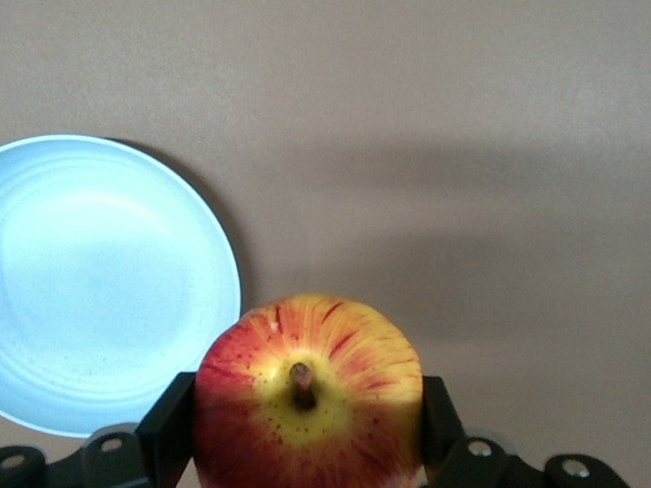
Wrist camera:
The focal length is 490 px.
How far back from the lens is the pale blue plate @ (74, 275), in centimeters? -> 32.5 cm from the camera.
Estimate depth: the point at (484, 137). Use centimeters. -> The point at (484, 137) sits about 32.0 cm away.
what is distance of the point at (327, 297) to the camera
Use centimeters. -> I'd say 14.2 cm.
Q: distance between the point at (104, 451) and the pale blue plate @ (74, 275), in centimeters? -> Best guess: 24.5 cm.
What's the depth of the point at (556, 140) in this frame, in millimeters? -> About 323 mm.
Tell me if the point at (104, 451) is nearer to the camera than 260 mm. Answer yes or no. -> Yes
